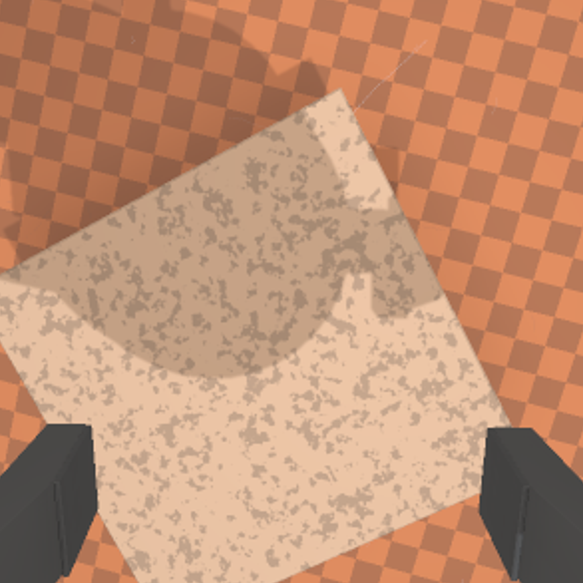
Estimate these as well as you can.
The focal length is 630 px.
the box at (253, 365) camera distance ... 8.4 inches
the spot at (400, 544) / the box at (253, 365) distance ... 5.1 inches
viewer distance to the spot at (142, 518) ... 8.9 inches
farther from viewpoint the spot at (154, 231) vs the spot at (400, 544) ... The spot at (400, 544)
